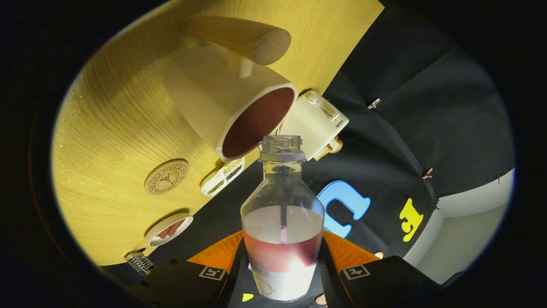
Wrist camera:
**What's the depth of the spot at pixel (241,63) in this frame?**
about 0.077 m

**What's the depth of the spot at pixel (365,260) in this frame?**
about 0.067 m

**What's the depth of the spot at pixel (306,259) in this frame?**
about 0.089 m

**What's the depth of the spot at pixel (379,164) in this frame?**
about 0.835 m

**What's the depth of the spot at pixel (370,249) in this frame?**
about 0.645 m

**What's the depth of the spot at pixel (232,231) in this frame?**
about 0.614 m

